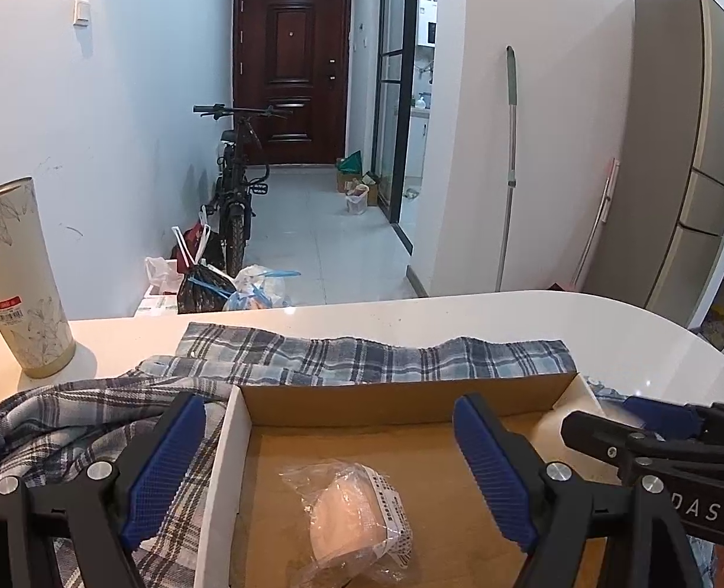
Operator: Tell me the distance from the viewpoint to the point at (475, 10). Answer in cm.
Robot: 98.6 cm.
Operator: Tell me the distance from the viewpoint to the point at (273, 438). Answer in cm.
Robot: 21.5 cm.
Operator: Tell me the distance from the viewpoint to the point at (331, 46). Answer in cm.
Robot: 316.4 cm.
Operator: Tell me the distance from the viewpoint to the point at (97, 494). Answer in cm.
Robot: 5.6 cm.
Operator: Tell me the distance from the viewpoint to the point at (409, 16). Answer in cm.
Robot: 176.9 cm.
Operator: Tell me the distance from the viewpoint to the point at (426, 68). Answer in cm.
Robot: 258.6 cm.
